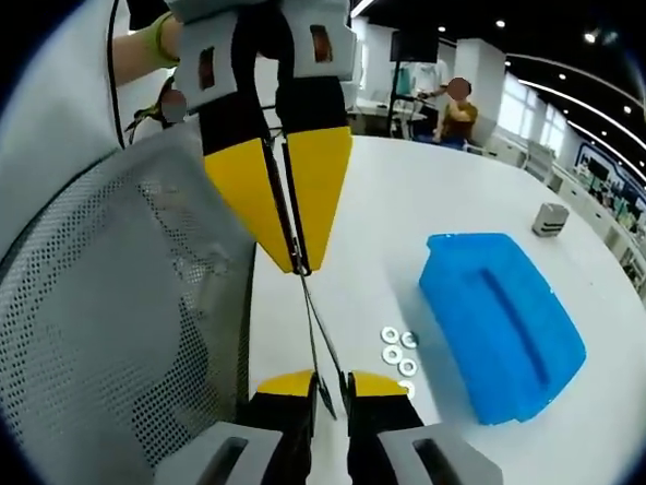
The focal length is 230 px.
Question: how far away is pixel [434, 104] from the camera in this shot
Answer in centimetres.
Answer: Approximately 179.2 cm.

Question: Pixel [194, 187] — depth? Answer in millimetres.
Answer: Approximately 195 mm.

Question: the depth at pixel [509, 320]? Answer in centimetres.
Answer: Approximately 16.6 cm.

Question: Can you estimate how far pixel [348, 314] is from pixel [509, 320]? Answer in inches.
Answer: Approximately 6.6 in.

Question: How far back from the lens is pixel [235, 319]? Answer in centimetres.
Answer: Approximately 20.0 cm.

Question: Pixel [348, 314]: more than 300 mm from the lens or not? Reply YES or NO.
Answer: NO.

